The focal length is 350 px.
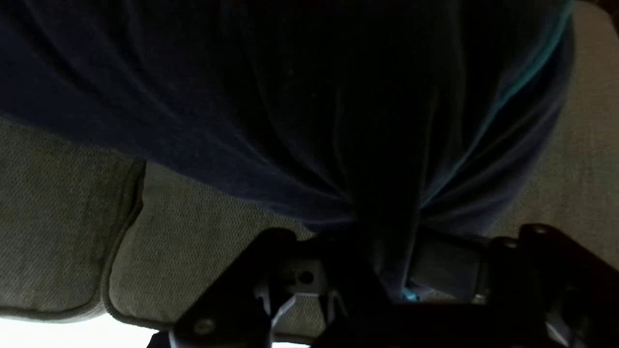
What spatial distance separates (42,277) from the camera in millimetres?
329

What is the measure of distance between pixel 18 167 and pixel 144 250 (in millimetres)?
133

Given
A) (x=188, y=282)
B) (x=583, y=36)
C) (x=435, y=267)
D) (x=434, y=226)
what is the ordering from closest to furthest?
(x=435, y=267) < (x=434, y=226) < (x=188, y=282) < (x=583, y=36)

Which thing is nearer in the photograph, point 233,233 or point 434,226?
point 434,226

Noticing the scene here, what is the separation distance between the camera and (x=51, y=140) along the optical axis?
0.33 meters

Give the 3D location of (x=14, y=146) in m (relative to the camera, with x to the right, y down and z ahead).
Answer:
(-0.269, -0.027, 0.321)

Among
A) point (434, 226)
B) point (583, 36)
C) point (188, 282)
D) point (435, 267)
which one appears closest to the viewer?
point (435, 267)

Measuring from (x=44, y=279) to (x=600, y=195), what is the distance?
0.56 m

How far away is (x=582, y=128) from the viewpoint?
1.277ft

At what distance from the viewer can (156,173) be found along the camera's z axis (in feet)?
1.20

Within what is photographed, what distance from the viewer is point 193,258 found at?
33.7 cm

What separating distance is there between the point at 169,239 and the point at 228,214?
6.2 cm

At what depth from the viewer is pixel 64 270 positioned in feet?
1.09

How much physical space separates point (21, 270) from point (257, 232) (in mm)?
216

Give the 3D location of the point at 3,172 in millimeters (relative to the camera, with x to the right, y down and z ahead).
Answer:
(-277, -3, 318)

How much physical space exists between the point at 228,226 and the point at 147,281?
9.2 cm

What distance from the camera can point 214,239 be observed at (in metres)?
0.34

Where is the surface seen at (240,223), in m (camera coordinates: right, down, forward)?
(-0.069, 0.046, 0.340)

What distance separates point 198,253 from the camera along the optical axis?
0.34 metres

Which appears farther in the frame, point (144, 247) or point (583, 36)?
point (583, 36)

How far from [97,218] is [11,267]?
0.260 ft

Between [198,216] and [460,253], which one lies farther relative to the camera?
[198,216]

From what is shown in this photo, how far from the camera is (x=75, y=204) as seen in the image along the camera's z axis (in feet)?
1.11
